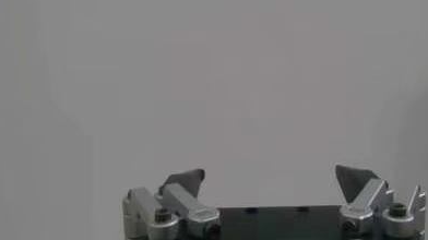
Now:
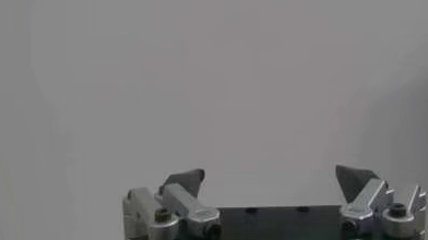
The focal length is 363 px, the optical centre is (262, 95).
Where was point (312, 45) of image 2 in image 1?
[344, 45]
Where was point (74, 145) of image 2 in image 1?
[110, 158]
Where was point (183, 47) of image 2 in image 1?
[213, 54]
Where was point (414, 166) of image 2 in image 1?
out of view
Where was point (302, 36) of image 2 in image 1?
[334, 37]
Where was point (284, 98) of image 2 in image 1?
[317, 102]
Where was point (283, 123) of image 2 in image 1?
[317, 128]
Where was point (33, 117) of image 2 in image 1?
[69, 131]
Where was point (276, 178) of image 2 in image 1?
[312, 185]
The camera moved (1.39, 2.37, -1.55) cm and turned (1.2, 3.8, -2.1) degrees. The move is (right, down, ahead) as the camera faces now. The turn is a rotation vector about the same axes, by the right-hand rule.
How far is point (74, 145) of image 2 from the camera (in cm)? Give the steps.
Same point in image 1: (110, 158)
Lens distortion: small
Without the rotation = (110, 158) rotated by (-1.2, -3.8, 2.1) degrees = (78, 162)
Disparity in y = 162 − 145 = 17 px
Pixels from centre = 162 − 95 = 67 px
Depth = (focal length × move down − pixels from centre × move ahead) / disparity = (363 × 2.37 − 67 × (-1.55)) / 17 = (860.31 − (-103.85)) / 17 = 964.16 / 17 = 56.7 cm
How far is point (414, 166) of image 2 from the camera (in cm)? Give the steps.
Same point in image 1: out of view, so can't triangulate
Depth ≈ 68.0 cm
